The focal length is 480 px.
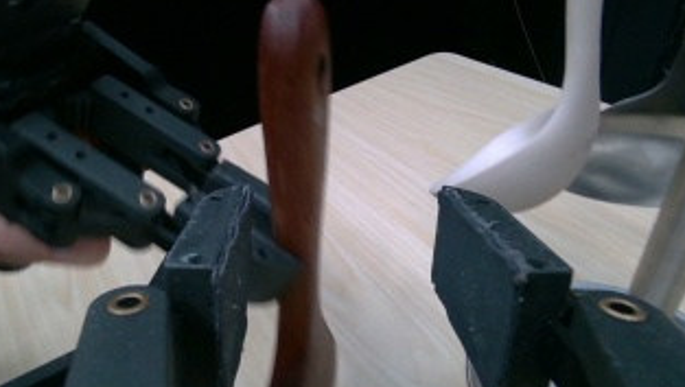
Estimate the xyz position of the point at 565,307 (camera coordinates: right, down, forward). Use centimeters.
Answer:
(3.3, 1.7, 7.4)

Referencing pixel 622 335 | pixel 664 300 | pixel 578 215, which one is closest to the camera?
pixel 622 335

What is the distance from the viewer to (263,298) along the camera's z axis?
142mm

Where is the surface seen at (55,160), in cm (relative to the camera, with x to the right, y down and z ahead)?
(-8.1, -0.9, 12.6)

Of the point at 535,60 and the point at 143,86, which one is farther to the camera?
the point at 535,60

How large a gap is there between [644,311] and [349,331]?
0.25m

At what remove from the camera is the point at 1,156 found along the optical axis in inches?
4.61

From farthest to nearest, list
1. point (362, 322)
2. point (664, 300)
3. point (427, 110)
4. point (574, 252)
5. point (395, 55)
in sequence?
point (395, 55) > point (427, 110) > point (574, 252) > point (362, 322) > point (664, 300)

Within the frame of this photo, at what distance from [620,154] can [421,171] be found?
208 millimetres

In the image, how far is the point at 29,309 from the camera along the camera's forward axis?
34.7 cm

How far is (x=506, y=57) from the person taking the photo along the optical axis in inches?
59.36

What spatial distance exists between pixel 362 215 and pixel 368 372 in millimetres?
144

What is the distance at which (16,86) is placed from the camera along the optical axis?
0.430 ft

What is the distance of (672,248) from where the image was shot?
202 mm

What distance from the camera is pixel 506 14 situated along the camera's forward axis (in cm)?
143.5

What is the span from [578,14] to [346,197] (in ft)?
0.86

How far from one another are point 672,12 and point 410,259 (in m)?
1.17

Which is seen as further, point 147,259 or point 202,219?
point 147,259

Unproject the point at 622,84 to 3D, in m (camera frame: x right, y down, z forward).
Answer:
(0.732, -0.289, 1.315)

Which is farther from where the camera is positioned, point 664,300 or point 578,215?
point 578,215

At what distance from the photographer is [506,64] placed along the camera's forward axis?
151.6cm

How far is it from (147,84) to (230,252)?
118mm

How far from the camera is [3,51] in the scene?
13.4 cm
